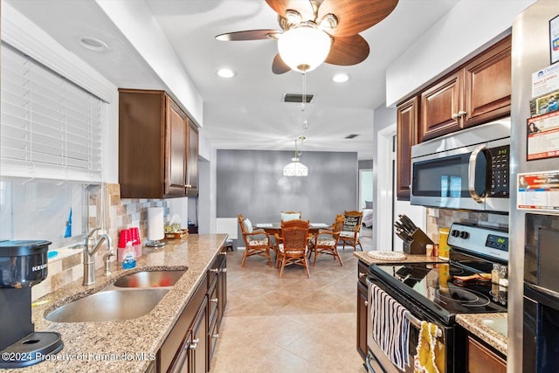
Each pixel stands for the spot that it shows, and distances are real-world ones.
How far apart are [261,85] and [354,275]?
3.45 metres

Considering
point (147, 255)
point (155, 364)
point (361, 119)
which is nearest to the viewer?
point (155, 364)

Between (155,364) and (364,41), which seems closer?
(155,364)

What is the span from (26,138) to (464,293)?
2.20 m

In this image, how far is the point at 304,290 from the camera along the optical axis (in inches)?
156

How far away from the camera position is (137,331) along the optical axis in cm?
103

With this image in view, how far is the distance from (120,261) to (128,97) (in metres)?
1.20

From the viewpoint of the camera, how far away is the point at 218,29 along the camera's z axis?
1.81 metres

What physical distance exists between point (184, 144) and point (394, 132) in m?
2.21

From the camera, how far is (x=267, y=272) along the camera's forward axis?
484 cm

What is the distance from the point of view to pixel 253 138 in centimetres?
560

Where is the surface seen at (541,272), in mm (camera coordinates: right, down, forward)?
(606, 198, 649)

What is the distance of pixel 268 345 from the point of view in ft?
8.41

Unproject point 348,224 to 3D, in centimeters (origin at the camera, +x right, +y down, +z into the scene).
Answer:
(150, 84, 617)

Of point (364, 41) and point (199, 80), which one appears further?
point (199, 80)

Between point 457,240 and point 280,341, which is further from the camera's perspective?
point 280,341

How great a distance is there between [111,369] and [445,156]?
5.96ft

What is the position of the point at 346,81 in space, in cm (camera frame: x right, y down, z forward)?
(63, -99, 265)

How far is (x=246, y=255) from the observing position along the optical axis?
17.0 feet

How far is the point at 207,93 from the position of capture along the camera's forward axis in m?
3.02

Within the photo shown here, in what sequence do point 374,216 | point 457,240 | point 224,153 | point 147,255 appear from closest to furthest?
point 457,240
point 147,255
point 374,216
point 224,153

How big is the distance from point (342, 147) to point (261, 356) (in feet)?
16.8

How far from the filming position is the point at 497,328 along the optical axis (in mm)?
1013
